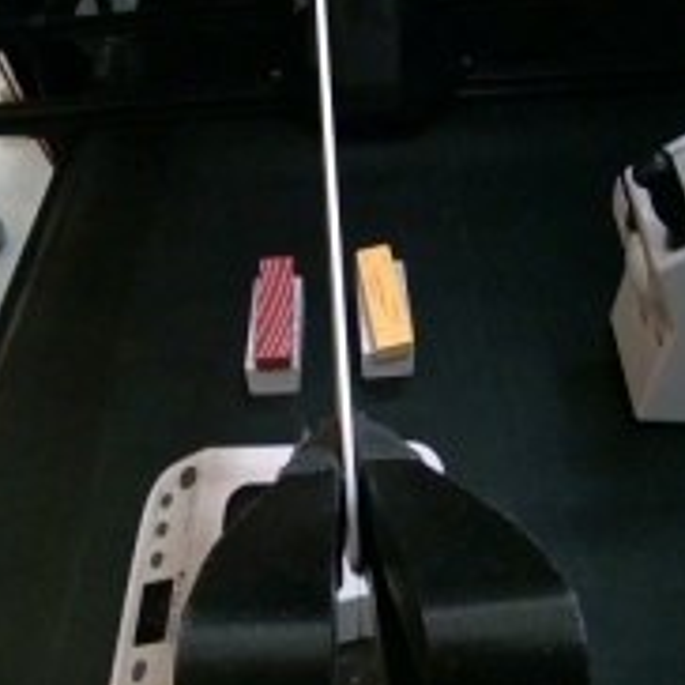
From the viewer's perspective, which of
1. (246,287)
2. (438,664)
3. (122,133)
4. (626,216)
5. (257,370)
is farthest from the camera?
(122,133)

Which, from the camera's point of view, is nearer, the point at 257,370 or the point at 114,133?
the point at 257,370

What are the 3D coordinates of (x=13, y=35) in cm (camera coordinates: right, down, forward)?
(-38.3, -26.7, 67.7)

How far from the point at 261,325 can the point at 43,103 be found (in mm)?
354

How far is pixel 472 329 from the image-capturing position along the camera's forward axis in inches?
16.47

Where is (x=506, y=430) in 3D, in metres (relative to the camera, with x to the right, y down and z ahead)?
(0.102, 0.042, 0.371)

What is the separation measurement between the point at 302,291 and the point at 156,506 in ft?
0.547

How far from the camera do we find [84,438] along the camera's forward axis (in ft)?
1.244

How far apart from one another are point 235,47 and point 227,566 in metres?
0.643

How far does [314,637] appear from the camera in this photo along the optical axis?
0.236 ft

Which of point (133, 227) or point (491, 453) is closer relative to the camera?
point (491, 453)

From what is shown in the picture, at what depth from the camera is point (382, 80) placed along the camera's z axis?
1.772ft

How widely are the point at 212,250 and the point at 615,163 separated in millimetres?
345

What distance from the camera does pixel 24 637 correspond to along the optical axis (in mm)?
307

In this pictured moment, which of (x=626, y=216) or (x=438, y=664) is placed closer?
(x=438, y=664)

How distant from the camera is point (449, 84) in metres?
0.554

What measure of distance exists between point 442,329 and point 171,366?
0.627ft

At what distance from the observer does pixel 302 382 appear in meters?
0.398

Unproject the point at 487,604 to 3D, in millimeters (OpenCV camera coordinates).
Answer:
(18, 25, 75)

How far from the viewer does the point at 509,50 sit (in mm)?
621

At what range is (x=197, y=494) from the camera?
32.4 centimetres

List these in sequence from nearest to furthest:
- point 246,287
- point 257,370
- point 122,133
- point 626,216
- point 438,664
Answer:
point 438,664, point 626,216, point 257,370, point 246,287, point 122,133

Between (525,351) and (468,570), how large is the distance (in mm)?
342
